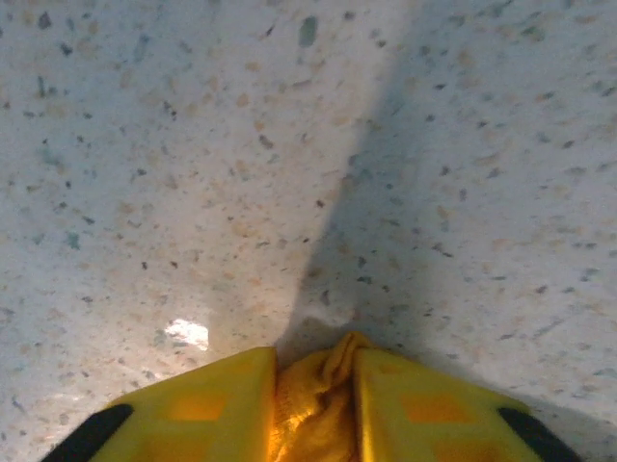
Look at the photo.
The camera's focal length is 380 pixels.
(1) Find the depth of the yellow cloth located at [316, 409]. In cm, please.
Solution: 8.5 cm
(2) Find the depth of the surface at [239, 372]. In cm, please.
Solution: 7.6 cm
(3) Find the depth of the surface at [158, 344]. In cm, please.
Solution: 9.4 cm
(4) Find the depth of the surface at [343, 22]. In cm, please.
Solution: 7.1 cm
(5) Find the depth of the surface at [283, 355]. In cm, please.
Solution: 9.4 cm
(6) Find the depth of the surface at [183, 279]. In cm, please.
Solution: 8.8 cm
